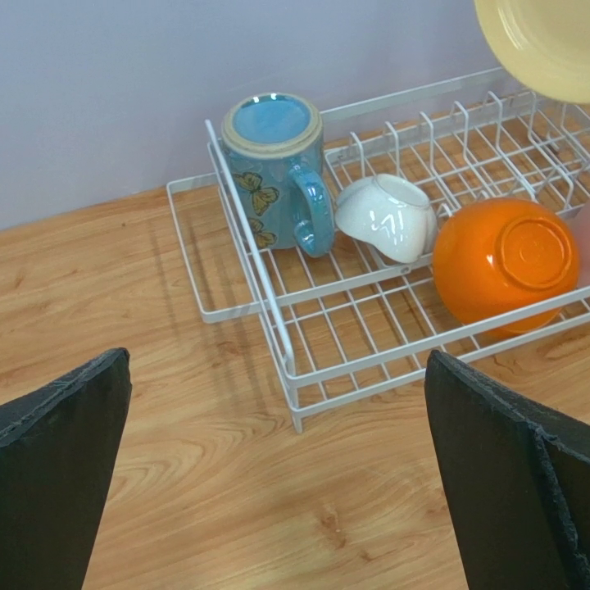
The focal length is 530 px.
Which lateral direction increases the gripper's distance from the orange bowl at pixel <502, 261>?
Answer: left
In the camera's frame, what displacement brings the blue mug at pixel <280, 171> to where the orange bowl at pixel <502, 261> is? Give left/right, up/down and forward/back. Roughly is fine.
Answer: 6 in to the right, then 3 in down, then 2 in back
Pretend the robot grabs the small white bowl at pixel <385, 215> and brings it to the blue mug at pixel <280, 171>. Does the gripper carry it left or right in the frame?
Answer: left
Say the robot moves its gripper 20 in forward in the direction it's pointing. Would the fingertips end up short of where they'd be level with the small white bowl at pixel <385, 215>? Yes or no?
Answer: no
